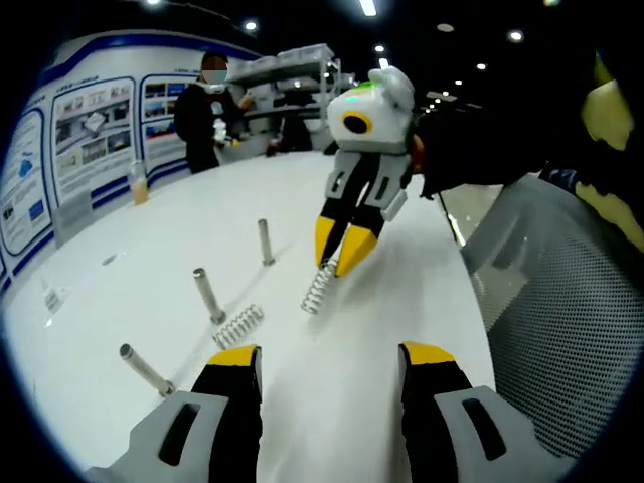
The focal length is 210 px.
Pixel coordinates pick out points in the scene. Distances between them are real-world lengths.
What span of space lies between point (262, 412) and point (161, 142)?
95.72 inches

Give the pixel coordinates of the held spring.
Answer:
(317,287)

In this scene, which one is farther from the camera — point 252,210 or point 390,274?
point 252,210

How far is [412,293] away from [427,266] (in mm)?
63

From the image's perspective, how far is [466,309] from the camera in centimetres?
18.7

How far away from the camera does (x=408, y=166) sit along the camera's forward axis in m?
0.182

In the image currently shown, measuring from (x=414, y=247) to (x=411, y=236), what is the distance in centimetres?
3.3

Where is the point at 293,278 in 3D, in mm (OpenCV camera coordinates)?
(-38, 36, 240)

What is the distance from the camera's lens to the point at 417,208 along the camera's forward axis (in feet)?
1.468

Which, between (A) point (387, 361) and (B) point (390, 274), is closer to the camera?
(A) point (387, 361)

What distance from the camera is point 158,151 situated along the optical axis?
1.486 m

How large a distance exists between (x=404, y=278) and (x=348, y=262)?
0.312 feet

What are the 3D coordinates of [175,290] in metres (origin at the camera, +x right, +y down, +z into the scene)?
(-0.185, 0.053, 0.210)

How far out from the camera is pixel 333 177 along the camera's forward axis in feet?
0.705

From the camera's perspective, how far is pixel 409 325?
0.585 ft

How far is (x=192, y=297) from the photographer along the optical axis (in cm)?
20.3

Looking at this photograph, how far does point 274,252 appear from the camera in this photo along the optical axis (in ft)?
0.946

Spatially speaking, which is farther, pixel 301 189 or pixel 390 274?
pixel 301 189
